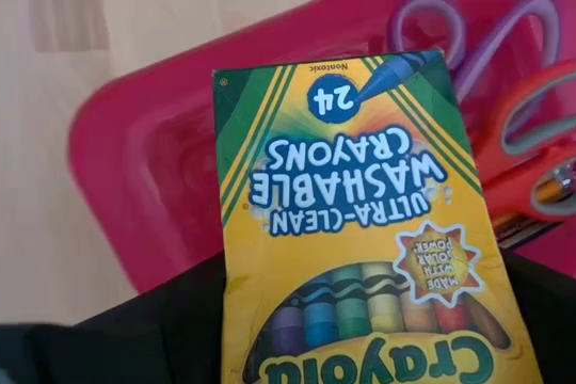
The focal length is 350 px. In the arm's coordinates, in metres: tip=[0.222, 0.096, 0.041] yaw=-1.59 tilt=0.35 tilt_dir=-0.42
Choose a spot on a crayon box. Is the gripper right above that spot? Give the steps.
Crayon box: pixel (357, 213)
Going straight down, the gripper lands at: (361, 252)
Offset right in the image ≈ -0.006 m
Offset up in the image ≈ 0.015 m
Image right, in the arm's axes = (cos(yaw), sin(yaw)) = (cos(-1.59), sin(-1.59)) = (-0.019, -1.000)
Image up, in the arm's axes = (-sin(yaw), cos(yaw)) = (1.000, -0.019)
Move = offset right × image right + offset up × image up = -0.006 × (-0.019, -1.000) + 0.015 × (1.000, -0.019) = (0.015, 0.006) m
Goal = tip + move = (0.222, 0.096) + (0.015, 0.006) = (0.237, 0.102) m
Distance to move = √(0.015² + 0.006²) = 0.016 m
Lined up (within 0.02 m)? 0.016 < 0.02, so yes
